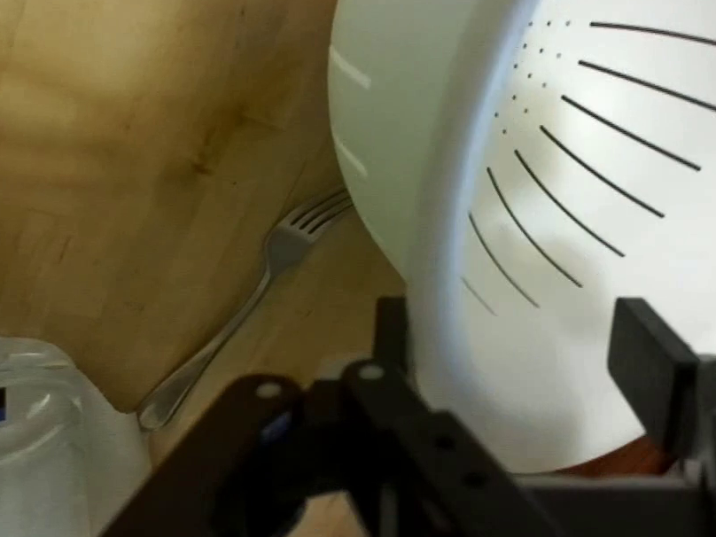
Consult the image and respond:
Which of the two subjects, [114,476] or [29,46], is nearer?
[29,46]

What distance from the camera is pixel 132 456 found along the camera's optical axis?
15.51 inches

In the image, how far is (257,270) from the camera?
37.1cm

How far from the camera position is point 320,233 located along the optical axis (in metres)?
0.370

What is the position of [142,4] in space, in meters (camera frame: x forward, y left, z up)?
(0.268, 0.087, 0.107)

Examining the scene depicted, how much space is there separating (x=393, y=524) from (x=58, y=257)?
26.7cm

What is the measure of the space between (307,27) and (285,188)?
0.275 ft

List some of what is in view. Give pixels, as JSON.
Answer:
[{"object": "colander", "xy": [705, 239]}]

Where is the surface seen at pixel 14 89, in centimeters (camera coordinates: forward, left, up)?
(26.9, 13.8, 7.2)

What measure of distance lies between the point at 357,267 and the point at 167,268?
11.3cm

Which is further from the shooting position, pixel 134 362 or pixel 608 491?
pixel 134 362

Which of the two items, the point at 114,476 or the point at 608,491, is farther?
the point at 114,476

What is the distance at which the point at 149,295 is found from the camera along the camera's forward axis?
1.158 ft

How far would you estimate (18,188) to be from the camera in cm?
29.3

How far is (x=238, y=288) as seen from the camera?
14.73 inches

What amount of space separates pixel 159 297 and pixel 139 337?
2.9 centimetres

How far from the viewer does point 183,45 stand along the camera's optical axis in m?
0.283

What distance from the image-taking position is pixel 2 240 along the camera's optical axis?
0.998 ft
